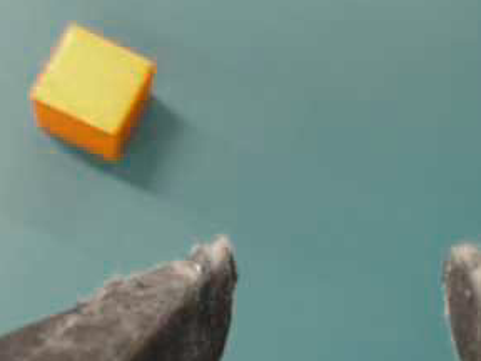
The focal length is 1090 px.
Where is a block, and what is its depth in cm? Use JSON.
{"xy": [92, 91], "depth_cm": 30.0}
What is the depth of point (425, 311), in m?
0.334
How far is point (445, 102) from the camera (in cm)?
35.3
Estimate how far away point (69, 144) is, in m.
0.318
